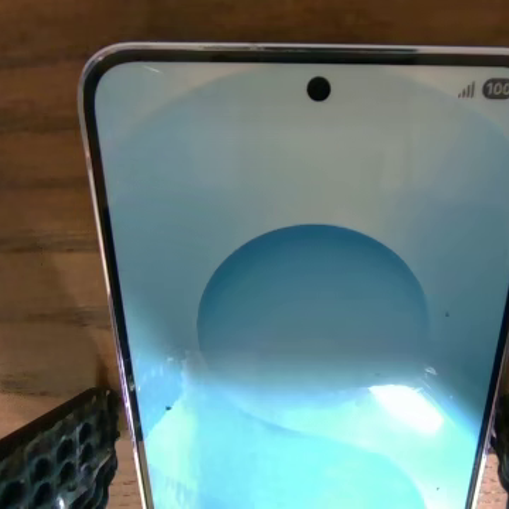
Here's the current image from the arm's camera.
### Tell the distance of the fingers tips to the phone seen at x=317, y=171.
5.2cm away.

